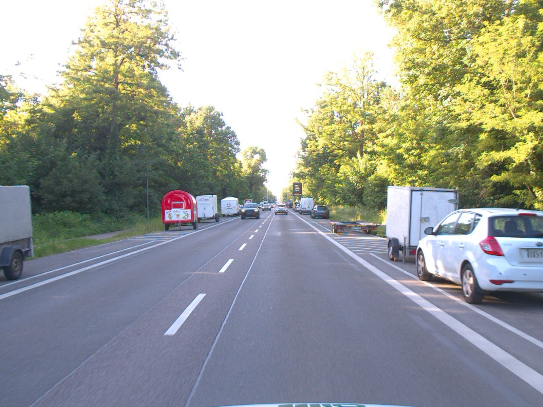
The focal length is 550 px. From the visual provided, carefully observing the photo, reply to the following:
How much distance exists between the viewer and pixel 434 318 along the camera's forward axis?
7.46 meters

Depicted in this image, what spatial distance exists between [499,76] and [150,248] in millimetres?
17323

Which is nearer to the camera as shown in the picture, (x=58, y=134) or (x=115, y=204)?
(x=115, y=204)

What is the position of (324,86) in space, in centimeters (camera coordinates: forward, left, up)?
(6936, -674, 1423)

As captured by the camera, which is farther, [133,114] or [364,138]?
[364,138]

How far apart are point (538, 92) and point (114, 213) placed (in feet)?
98.0

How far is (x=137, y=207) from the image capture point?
5414 cm

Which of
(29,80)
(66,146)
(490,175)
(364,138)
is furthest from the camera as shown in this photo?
(364,138)

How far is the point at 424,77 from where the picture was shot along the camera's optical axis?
91.7 feet

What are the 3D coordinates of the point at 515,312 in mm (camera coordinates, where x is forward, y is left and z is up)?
(8000, -3618, -1538)

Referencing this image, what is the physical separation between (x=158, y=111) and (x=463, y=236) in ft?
119

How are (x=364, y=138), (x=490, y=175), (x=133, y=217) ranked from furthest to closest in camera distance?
(x=364, y=138)
(x=133, y=217)
(x=490, y=175)

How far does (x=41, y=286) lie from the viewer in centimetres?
1114

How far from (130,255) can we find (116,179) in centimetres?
2651

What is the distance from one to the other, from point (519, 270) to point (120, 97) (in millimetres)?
35747

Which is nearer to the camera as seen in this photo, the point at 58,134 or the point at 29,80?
the point at 29,80

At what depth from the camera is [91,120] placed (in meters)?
46.0

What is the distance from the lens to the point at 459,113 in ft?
84.2

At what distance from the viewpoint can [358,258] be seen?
16084 millimetres

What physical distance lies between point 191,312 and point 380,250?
12.0 m

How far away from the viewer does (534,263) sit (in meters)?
7.24

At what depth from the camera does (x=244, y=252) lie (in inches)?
688

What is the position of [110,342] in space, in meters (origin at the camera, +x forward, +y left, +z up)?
(6.26, 1.81, -1.49)
